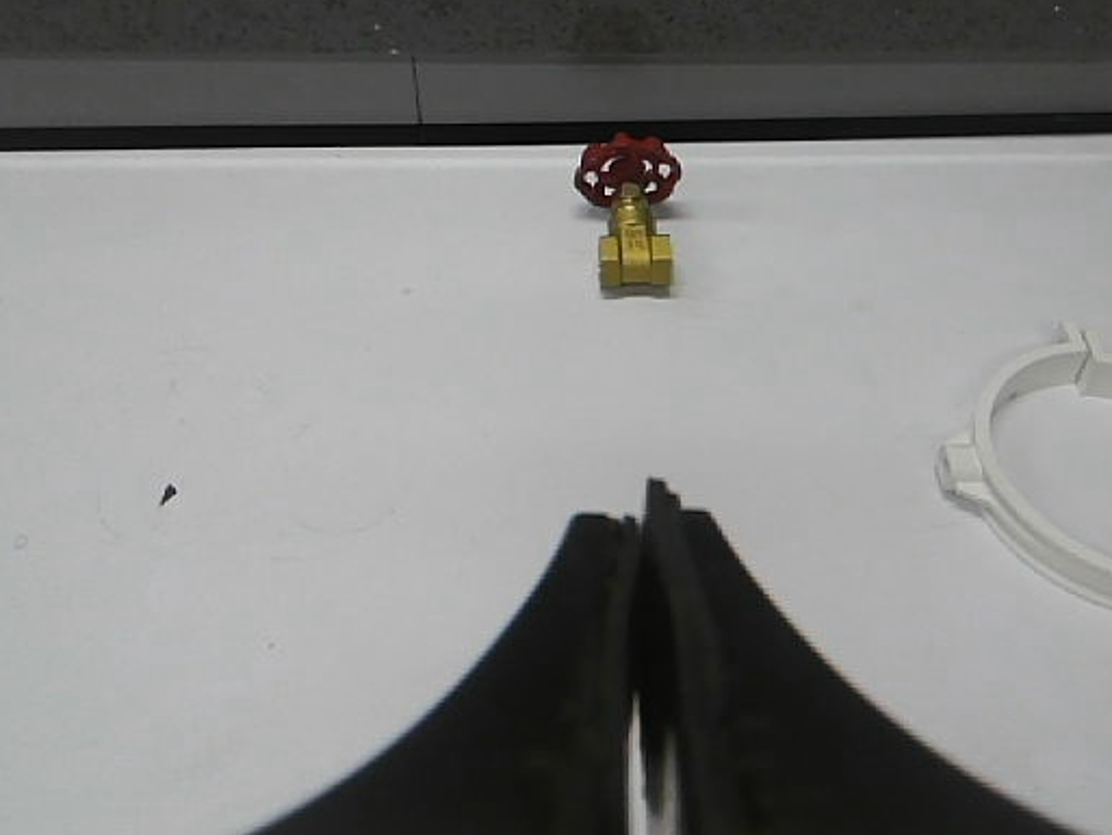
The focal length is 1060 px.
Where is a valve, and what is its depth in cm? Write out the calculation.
Pixel: (627, 174)
Opposite edges: (627, 135), (627, 285)
Span in pixels = 285 - 135 = 150 px
Actual span ≈ 7.3 cm
Distance from the camera = focal length · actual span / span in pixels = 1060 · 7.3 / 150 = 51.6 cm
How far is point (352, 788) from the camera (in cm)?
6.5
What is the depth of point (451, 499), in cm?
41.1
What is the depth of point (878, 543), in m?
0.403
